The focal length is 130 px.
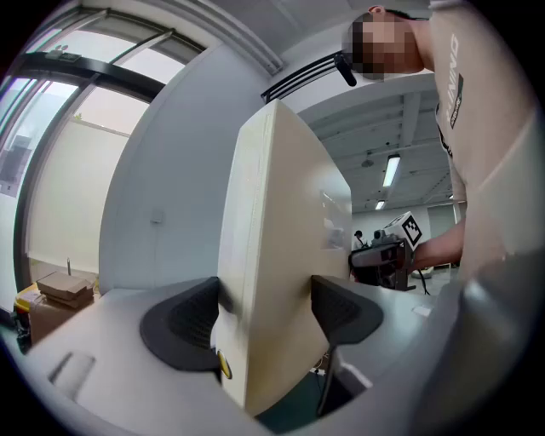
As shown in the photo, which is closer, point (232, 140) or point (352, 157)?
point (232, 140)

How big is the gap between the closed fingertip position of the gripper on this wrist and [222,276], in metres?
0.053

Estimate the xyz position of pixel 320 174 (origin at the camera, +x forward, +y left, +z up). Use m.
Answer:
(0.108, -0.043, 0.037)

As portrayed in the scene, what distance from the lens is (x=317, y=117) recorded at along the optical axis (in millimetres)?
1212

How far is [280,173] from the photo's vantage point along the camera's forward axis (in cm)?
7.5

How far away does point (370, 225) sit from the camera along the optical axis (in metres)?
4.226

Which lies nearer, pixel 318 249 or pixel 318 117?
pixel 318 249

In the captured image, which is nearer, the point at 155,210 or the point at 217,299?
the point at 217,299

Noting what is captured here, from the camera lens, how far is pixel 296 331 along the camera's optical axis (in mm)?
82

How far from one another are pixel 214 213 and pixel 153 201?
0.487m

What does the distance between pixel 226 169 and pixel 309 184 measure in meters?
1.306

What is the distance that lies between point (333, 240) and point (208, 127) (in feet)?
4.895

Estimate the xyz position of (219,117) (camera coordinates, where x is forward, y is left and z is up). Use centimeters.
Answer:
(116.8, 59.0, 111.6)

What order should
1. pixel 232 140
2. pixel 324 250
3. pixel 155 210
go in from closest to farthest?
pixel 324 250 → pixel 155 210 → pixel 232 140

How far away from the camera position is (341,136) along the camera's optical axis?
5.423ft

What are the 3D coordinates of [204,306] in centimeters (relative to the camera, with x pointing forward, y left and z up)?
(6.0, 3.9, -5.2)

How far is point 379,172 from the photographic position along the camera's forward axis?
2382 millimetres

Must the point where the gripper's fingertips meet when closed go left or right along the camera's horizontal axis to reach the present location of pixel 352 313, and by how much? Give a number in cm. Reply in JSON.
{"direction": "right", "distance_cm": 2.8}

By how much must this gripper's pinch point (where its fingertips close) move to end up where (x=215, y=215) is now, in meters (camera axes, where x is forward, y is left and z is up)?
(0.969, 0.502, 0.059)

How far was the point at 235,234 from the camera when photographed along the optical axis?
0.078 m

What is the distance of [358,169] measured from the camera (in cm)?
241.2

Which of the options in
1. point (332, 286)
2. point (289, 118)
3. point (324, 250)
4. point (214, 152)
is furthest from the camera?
point (214, 152)

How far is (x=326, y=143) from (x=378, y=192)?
2891mm

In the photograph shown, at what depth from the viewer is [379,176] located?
2.554 metres

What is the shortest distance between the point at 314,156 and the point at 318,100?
155.6 cm

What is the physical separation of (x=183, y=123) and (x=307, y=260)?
1.406 metres

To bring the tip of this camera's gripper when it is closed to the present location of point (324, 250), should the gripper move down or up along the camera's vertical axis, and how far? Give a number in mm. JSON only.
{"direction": "up", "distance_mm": 23}
